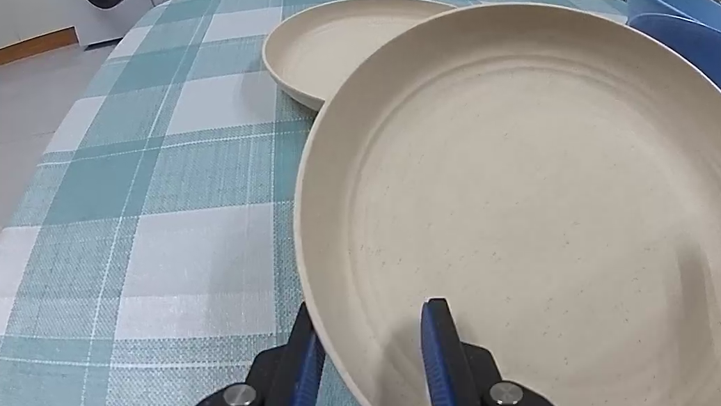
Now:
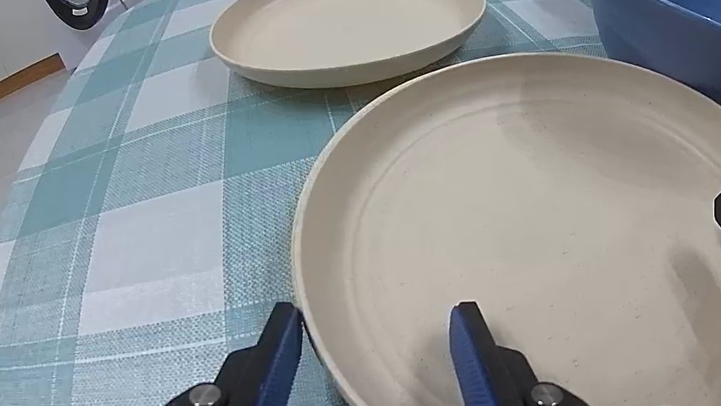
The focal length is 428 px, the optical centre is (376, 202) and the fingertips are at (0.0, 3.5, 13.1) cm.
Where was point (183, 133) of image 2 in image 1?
[229, 147]
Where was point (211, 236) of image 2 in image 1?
[260, 259]
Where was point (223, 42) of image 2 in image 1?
[274, 59]
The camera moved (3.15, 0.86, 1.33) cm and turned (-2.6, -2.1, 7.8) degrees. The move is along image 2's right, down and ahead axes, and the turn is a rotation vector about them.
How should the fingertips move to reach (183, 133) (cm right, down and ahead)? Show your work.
Same point in image 1: (229, 147)
Lens distortion: too large to triangulate
Depth by eye ≈ 24.0 cm
Right of the camera ≈ -11.8 cm
Down from the camera ≈ -4.2 cm
From the fingertips = (right, down, depth) - fingertips = (-11.8, -4.2, 24.0) - (0.0, 3.5, 13.1) = (-11.8, -7.7, 10.9) cm
Between the fingers? no
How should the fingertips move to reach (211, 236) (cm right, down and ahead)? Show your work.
Same point in image 1: (260, 259)
Lens distortion: too large to triangulate
Depth by eye ≈ 18.4 cm
Right of the camera ≈ -7.5 cm
Down from the camera ≈ 1.6 cm
From the fingertips = (right, down, depth) - fingertips = (-7.5, 1.6, 18.4) - (0.0, 3.5, 13.1) = (-7.5, -1.9, 5.3) cm
Between the fingers? no
